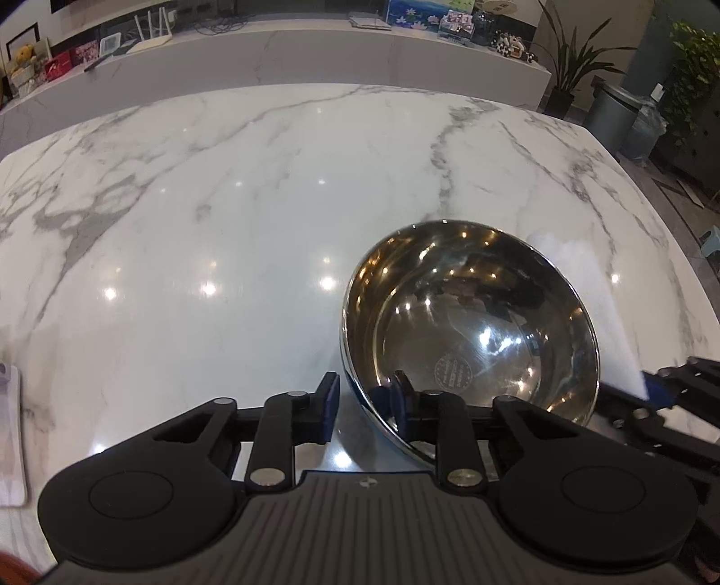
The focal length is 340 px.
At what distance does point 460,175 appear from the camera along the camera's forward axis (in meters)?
0.314

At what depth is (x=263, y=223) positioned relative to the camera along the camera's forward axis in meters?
0.247

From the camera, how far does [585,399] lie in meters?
0.117

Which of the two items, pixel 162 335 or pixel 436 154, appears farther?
pixel 436 154

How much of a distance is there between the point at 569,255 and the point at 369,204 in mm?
194

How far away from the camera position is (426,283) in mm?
169

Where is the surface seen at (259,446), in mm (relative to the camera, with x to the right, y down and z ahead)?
(-25, 34, 70)

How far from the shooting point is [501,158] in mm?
351

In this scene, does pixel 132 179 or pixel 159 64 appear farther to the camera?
pixel 159 64

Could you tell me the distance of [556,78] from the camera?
4.099ft

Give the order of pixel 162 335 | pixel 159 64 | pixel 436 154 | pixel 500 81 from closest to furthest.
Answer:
pixel 162 335
pixel 436 154
pixel 159 64
pixel 500 81

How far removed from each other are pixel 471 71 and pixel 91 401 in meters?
1.556

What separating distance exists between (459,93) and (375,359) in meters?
1.472

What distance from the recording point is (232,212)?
250 mm

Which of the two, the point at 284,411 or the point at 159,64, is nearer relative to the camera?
the point at 284,411

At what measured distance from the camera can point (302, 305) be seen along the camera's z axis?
213mm

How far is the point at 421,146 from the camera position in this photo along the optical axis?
0.335 m

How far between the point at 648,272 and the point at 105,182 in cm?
61.3

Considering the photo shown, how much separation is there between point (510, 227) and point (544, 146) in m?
0.230

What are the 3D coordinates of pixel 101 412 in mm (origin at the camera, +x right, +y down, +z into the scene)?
(-165, 71, 152)

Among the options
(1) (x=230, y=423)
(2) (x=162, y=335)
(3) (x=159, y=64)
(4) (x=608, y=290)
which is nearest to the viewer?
(1) (x=230, y=423)

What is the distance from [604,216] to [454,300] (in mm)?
310

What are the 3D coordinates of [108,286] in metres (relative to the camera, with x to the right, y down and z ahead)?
(-0.195, -0.010, 0.199)
